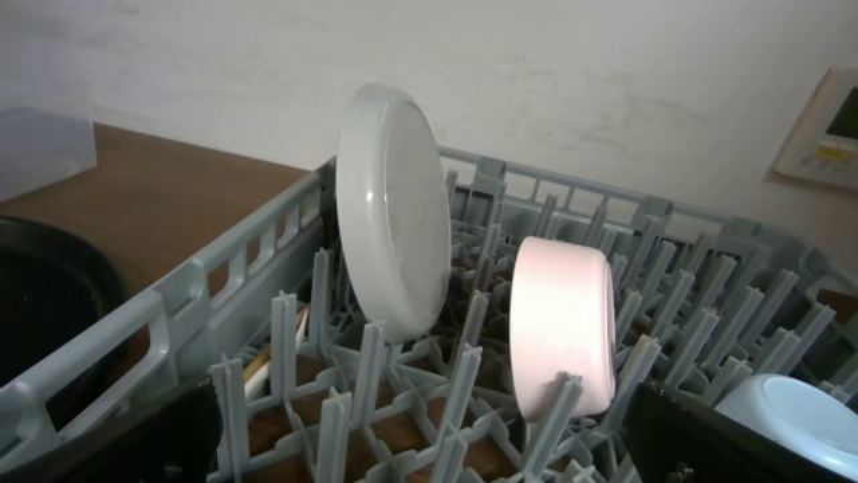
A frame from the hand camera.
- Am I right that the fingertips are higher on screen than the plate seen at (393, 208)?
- No.
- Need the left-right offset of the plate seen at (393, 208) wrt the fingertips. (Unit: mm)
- Roughly 19 millimeters left.
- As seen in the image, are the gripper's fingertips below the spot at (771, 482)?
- No.
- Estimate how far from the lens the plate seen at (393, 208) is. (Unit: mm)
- Looks like 249 millimeters.
